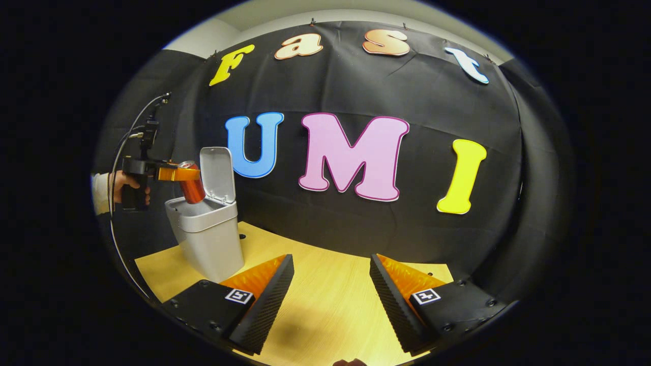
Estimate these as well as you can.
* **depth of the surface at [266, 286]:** 3.3 in.
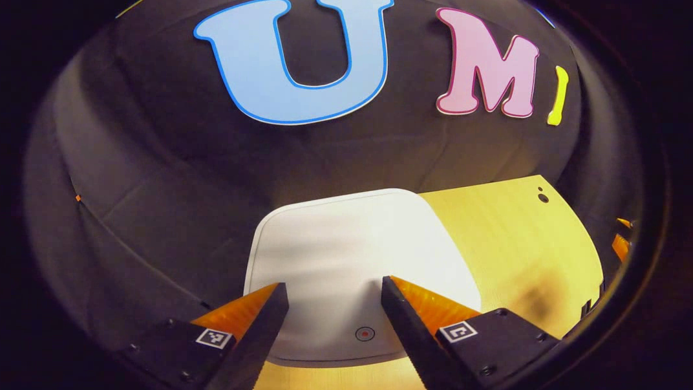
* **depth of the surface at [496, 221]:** 21.7 in.
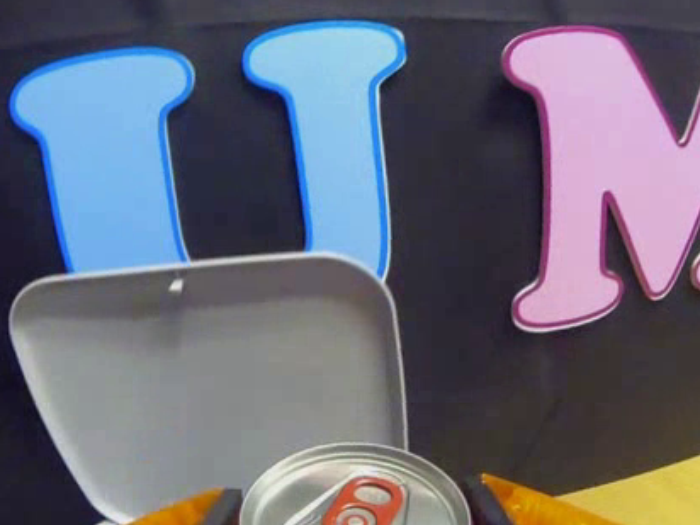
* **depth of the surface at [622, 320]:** 20.0 in.
